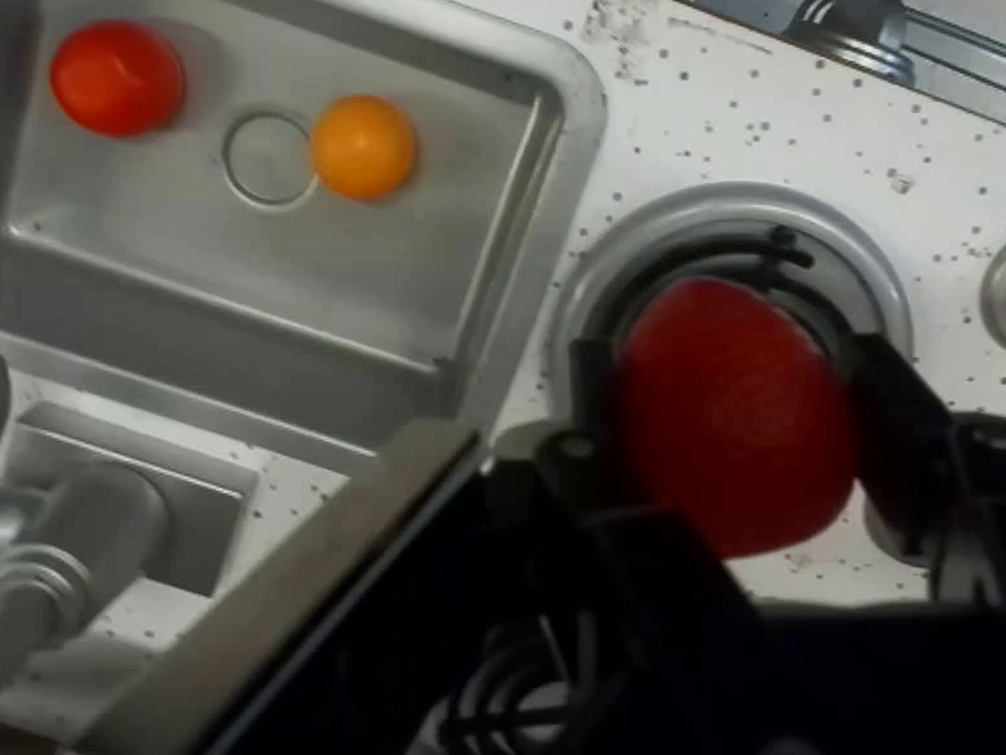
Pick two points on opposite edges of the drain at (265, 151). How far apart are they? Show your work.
Actual span ≈ 3.9 cm
Edge pixels: (260, 112), (274, 205)
Apparent span = √((274 - 260)² + (205 - 112)²) = 94 px
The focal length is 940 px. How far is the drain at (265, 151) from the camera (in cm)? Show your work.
Depth = focal length · actual span / apparent span = 940 · 3.9 / 94 = 39.0 cm
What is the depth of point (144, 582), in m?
0.41
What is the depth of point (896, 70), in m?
0.36
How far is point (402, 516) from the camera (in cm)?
10.6
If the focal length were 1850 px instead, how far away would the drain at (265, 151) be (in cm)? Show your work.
Depth = focal length · actual span / apparent span = 1850 · 3.9 / 94 = 76.8 cm
